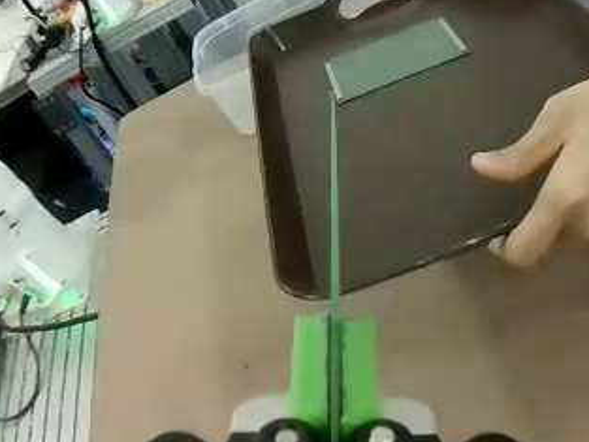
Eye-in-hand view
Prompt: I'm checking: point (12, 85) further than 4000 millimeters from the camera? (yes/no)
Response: no

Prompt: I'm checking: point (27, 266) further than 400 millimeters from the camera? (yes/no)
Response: yes

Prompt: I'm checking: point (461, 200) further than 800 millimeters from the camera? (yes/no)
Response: no

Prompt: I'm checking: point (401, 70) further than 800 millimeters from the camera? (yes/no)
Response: no

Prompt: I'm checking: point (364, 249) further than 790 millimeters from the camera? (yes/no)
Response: no

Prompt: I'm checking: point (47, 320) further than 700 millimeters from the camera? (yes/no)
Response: yes

